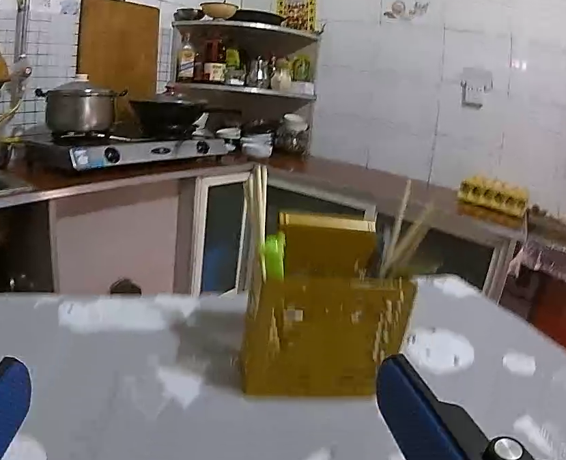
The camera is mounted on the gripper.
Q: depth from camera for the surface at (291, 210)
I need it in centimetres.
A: 171.7
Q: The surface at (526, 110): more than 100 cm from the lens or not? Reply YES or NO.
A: YES
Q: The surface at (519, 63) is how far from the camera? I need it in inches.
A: 62.3
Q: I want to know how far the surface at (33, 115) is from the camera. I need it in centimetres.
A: 140.9
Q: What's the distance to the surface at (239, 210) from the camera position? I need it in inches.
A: 70.2
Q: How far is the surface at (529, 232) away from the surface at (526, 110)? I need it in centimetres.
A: 63.4
